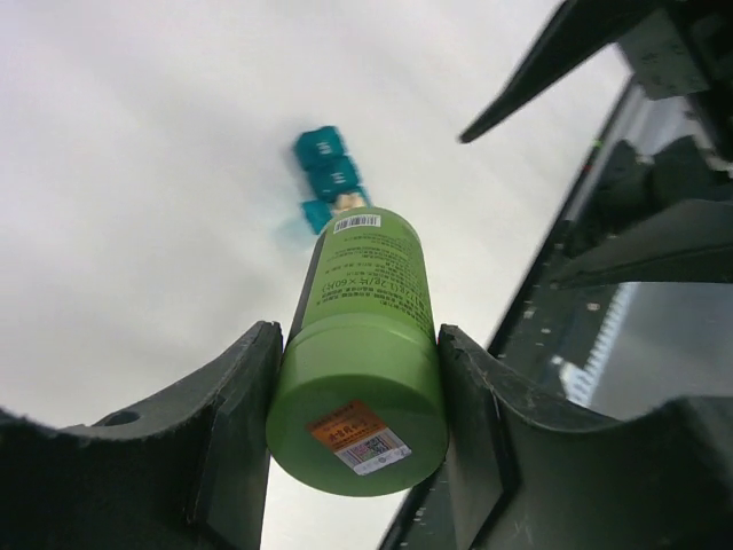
Question: How much distance separates the camera from the spot at pixel (128, 232)?
(A) 95.1 centimetres
(B) 56.4 centimetres
(C) 33.4 centimetres
(D) 160.5 centimetres
Answer: (C)

Question: Out of the spot at pixel (412, 425) and the spot at pixel (670, 212), which one is the farther away?
(A) the spot at pixel (670, 212)
(B) the spot at pixel (412, 425)
Answer: (A)

Question: i need the depth for the spot at pixel (308, 497)
(A) 55.3 centimetres
(B) 23.4 centimetres
(C) 36.0 centimetres
Answer: (C)

Question: What distance is the spot at pixel (344, 285) from the camera at?
(A) 13.6 centimetres
(B) 3.2 centimetres
(C) 27.9 centimetres
(D) 6.6 centimetres
Answer: (A)

Question: From where this photo was taken, how far away is the spot at pixel (690, 144)?
(A) 69.7 centimetres
(B) 26.9 centimetres
(C) 43.3 centimetres
Answer: (C)

